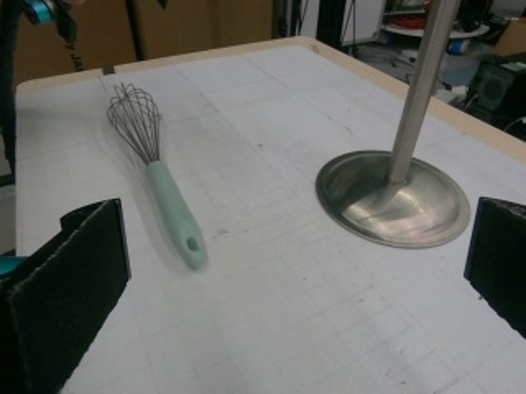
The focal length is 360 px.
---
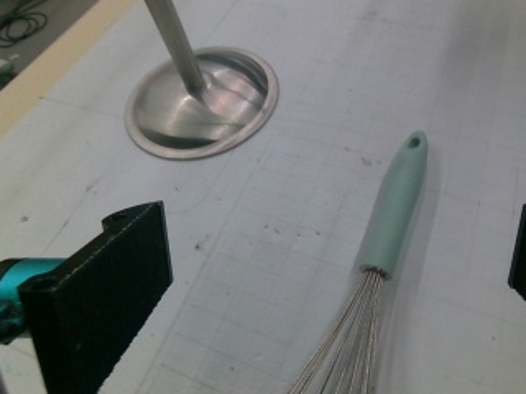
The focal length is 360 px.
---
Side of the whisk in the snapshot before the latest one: left.
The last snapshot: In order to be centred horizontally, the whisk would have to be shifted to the left.
